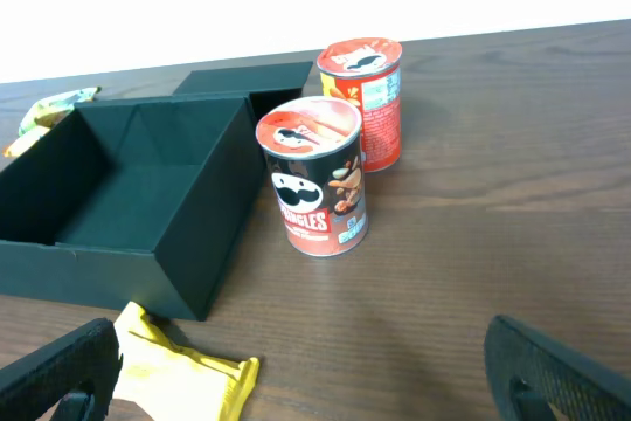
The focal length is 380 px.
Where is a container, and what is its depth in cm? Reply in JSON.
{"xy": [307, 130], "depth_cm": 25.0}
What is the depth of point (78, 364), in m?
0.08
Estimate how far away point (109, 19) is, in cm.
66.0
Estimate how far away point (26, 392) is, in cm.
6.5
